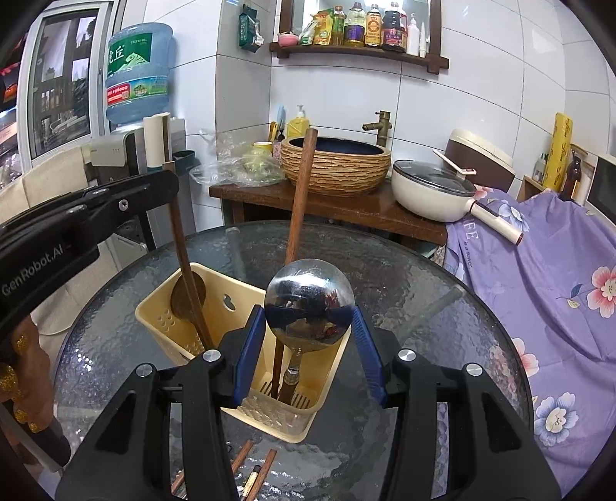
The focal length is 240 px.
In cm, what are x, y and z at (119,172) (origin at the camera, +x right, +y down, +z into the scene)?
(-63.4, -25.8, 58.2)

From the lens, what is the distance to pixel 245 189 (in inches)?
30.28

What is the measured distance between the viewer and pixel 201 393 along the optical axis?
0.188ft

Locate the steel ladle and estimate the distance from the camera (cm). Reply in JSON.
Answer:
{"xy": [309, 305], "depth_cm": 11.4}

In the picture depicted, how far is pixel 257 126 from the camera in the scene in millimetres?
966

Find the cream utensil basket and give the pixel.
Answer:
[260,411]

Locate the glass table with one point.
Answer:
(440, 273)

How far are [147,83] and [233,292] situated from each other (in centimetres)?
83.0

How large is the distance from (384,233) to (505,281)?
1.299 feet

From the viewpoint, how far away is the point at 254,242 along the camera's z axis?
1.649 feet

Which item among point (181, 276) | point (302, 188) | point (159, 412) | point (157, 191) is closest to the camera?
point (159, 412)

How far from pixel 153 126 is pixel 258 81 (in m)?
0.537

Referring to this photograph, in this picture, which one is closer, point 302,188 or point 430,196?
point 302,188

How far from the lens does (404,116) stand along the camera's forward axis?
84.3 centimetres

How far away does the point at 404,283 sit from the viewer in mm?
421

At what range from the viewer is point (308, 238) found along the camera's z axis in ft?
1.748

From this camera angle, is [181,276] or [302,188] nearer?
[302,188]

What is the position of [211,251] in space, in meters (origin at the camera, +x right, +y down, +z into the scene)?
(-0.200, 0.006, 0.466)

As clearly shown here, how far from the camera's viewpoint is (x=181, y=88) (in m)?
0.654

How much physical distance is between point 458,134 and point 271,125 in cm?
80.8
